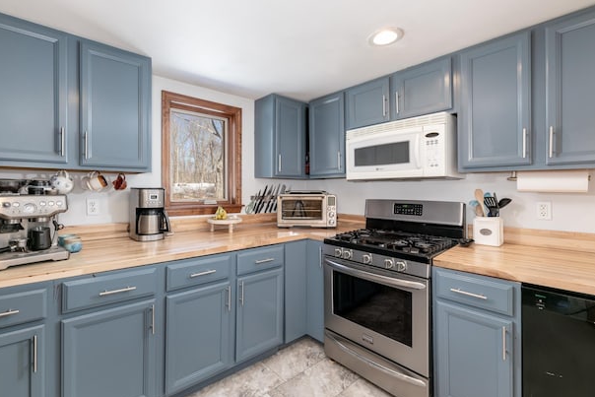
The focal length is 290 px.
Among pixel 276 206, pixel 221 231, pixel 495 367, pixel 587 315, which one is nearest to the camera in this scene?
pixel 587 315

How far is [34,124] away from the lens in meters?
1.60

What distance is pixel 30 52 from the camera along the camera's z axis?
5.20 feet

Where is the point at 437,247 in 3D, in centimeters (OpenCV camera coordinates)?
(87, 31, 181)

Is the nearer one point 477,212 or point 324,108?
point 477,212

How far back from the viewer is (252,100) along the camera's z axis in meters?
2.98

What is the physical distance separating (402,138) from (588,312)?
1.38 metres

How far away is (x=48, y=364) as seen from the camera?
52.1 inches

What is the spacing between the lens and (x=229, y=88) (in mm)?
2615

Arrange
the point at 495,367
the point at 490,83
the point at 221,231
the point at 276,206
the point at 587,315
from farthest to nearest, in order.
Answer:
the point at 276,206 → the point at 221,231 → the point at 490,83 → the point at 495,367 → the point at 587,315

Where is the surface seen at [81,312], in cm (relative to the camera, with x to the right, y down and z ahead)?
(-106, 56, 140)

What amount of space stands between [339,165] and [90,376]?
2236 mm

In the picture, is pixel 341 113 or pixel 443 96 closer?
pixel 443 96

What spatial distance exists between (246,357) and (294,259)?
30.3 inches

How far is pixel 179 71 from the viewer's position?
7.40ft

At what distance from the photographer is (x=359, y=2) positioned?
1.45 m

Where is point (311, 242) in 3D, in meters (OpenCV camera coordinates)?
(0.12, 0.37, 2.38)

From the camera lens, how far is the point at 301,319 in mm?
2399

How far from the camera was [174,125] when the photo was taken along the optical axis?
255cm

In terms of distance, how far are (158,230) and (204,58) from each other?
1256mm

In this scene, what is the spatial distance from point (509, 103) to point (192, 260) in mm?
2132

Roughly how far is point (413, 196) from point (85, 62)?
8.34ft

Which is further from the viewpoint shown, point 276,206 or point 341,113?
point 276,206
